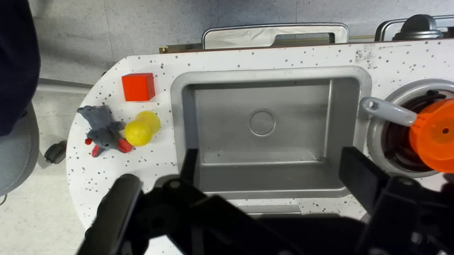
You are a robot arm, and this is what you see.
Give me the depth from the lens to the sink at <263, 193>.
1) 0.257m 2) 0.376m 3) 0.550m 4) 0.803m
2)
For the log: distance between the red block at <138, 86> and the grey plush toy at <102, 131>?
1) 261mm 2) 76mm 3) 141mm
2)
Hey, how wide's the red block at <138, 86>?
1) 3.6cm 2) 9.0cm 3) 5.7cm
1)
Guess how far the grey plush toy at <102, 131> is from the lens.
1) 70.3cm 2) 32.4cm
2)
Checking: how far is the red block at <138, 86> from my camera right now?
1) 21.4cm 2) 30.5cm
2)
